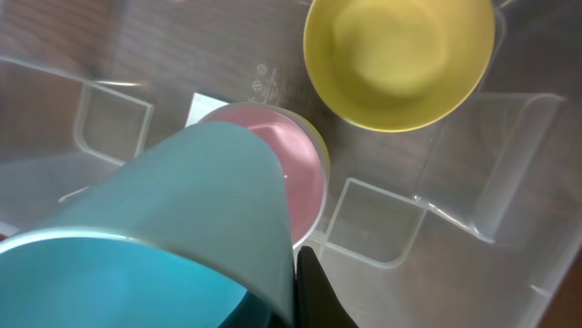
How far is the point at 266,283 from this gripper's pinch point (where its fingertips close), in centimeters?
2.7

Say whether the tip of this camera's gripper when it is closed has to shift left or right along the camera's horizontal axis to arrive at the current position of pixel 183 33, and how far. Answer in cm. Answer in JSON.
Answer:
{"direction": "left", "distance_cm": 10.0}

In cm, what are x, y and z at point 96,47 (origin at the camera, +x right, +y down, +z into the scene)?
(-19.5, -11.7, 29.8)

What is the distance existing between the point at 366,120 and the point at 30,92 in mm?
353

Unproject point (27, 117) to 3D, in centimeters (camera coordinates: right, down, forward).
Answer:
(-28.5, -5.0, 32.0)

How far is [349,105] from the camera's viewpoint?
0.763 feet

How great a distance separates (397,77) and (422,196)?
109 millimetres

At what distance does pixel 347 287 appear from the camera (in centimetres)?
29.1

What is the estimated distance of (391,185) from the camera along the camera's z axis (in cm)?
27.2

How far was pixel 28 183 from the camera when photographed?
0.330 metres

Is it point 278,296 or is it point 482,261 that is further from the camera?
point 482,261

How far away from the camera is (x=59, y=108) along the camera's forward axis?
0.313 metres

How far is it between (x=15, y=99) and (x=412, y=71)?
406 millimetres

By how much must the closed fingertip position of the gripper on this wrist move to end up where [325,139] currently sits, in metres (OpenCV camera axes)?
(0.034, -0.056, 0.180)

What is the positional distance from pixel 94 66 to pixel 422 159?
13.24 inches

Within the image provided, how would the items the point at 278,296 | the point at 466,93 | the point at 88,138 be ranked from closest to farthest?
the point at 278,296
the point at 466,93
the point at 88,138

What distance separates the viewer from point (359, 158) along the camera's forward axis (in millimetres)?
273

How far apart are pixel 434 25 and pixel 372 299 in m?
0.250

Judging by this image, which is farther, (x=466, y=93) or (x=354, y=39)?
(x=354, y=39)

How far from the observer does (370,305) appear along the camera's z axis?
290 mm

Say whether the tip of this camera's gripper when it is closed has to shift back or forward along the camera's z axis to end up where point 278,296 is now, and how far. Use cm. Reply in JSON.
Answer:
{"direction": "back", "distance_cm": 2.8}

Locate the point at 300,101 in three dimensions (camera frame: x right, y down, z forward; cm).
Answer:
(1.1, -5.6, 27.3)

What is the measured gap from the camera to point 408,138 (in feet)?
0.870

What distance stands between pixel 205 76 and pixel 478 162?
26.3 centimetres

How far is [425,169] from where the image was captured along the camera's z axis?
10.49 inches

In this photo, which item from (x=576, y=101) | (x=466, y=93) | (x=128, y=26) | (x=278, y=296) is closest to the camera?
(x=278, y=296)

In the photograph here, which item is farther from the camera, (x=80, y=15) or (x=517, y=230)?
(x=80, y=15)
